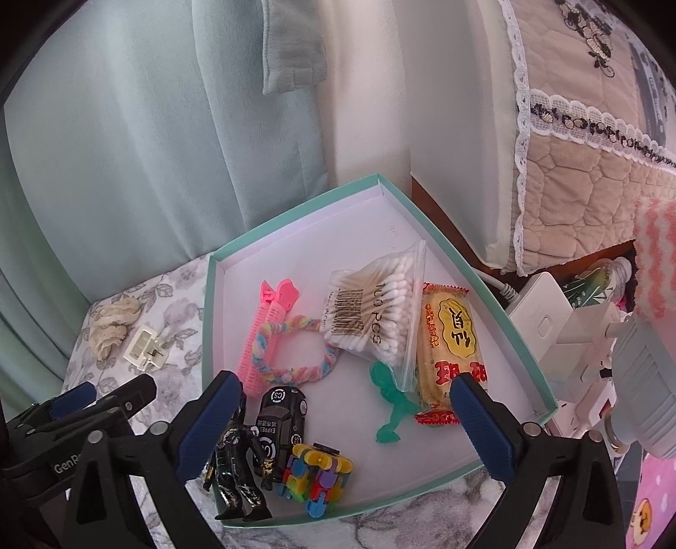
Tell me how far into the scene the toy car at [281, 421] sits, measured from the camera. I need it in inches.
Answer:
5.9 inches
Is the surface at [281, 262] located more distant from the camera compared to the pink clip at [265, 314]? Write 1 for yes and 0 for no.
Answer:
1
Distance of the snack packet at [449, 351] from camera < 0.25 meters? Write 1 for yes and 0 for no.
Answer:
1
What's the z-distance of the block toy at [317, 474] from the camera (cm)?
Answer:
11.6 centimeters
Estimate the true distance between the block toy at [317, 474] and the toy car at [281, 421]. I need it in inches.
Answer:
1.8 inches
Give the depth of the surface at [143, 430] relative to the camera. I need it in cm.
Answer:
18.0 centimeters
